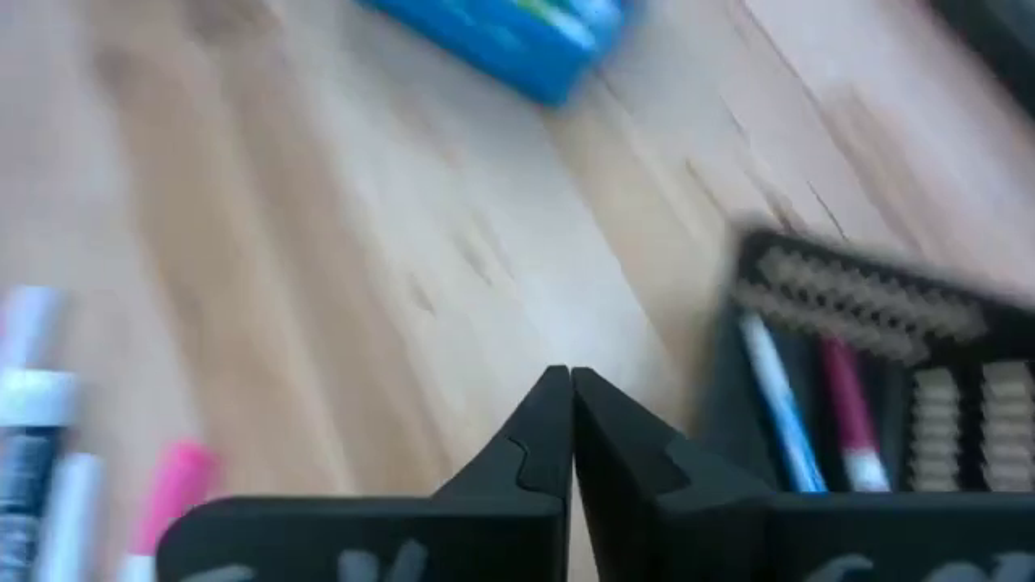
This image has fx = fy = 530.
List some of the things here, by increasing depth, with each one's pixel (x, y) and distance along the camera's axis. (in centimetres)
1. white marker: [68, 532]; 17.2 cm
2. pink marker: [866, 471]; 17.9 cm
3. black marker: [36, 406]; 18.0 cm
4. blue pen: [772, 377]; 18.5 cm
5. pink marker: [183, 480]; 18.7 cm
6. black object: [903, 322]; 19.0 cm
7. blue box: [540, 49]; 21.4 cm

